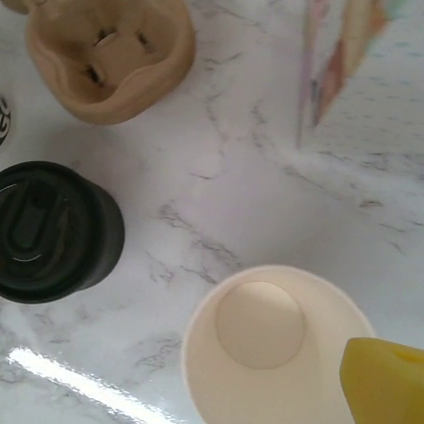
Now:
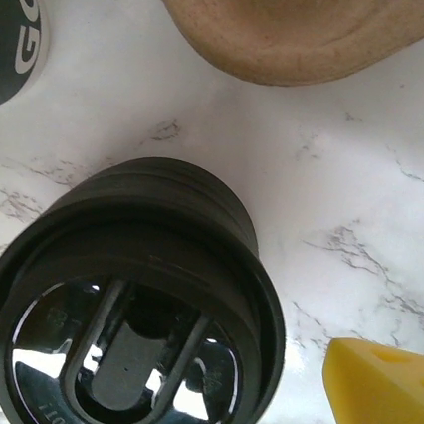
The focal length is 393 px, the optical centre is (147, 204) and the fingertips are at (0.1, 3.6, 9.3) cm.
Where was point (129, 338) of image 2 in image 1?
[29, 208]
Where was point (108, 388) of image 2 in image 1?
[21, 234]
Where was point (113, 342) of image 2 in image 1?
[23, 211]
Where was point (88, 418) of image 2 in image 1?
[11, 250]
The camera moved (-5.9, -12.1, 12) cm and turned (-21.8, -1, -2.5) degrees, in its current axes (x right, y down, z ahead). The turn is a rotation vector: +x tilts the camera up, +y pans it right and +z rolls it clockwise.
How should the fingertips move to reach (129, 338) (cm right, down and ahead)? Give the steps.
Match in image 1: (29, 208)
Lens distortion: small
Without the rotation = (29, 208) rotated by (21.8, 1, 2.5) degrees = (31, 46)
Shift in y = 46 − 338 = -292 px
Pixels from centre = 46 − 204 = -158 px
Depth = (focal length × move down − pixels from centre × move ahead) ÷ shift = (393 × (-12.1) − (-158) × 12) ÷ (-292) = (-4755.3 − (-1896)) ÷ (-292) = -2859.3 ÷ (-292) = 9.8 cm
Right of the camera = (x − centre x) × depth ÷ focal length = (129 − 147) × 9.8 ÷ 393 = -0.4 cm
Down from the camera = (y − centre y) × depth ÷ focal length = (338 − 204) × 9.8 ÷ 393 = 3.3 cm
Offset = (right, down, depth) − fingertips = (-0.4, 3.3, 9.8) − (0.1, 3.6, 9.3) = (-0.5, -0.3, 0.5) cm
Between the fingers? maybe
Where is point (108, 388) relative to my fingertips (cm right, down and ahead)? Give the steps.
Match in image 1: (21, 234)
Lens distortion: small
Without the rotation = (21, 234) rotated by (21.8, 1, 2.5) degrees = (25, 75)
Shift in y = 75 − 388 = -313 px
Pixels from centre = 75 − 204 = -129 px
Depth = (focal length × move down − pixels from centre × move ahead) ÷ shift = (393 × (-12.1) − (-129) × 12) ÷ (-313) = (-4755.3 − (-1548)) ÷ (-313) = -3207.3 ÷ (-313) = 10.2 cm
Right of the camera = (x − centre x) × depth ÷ focal length = (108 − 147) × 10.2 ÷ 393 = -1.0 cm
Down from the camera = (y − centre y) × depth ÷ focal length = (388 − 204) × 10.2 ÷ 393 = 4.8 cm
Offset = (right, down, depth) − fingertips = (-1.0, 4.8, 10.2) − (0.1, 3.6, 9.3) = (-1.1, 1.2, 0.9) cm
Between the fingers? maybe
